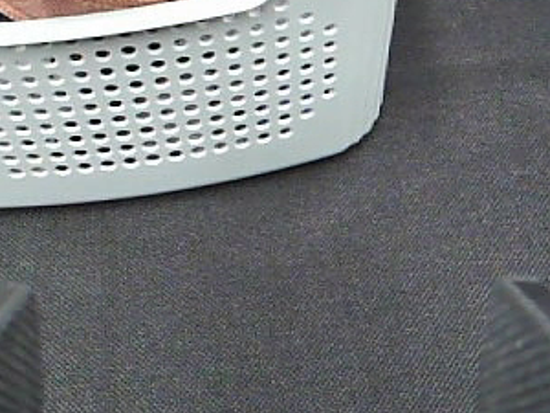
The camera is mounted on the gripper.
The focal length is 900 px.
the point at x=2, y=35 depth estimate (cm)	32.3
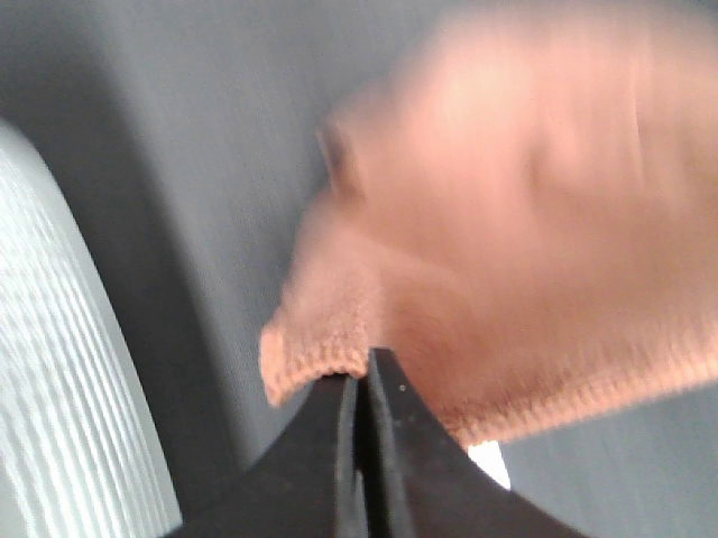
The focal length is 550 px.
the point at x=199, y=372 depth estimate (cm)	29.6
